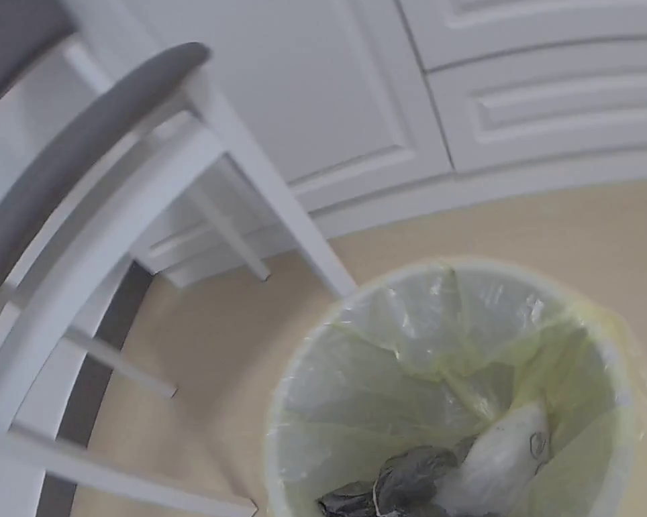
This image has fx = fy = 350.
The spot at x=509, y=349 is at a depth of 21.4 centimeters.
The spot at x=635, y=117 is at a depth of 41.6 centimeters.
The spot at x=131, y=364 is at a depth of 65.7 centimeters.
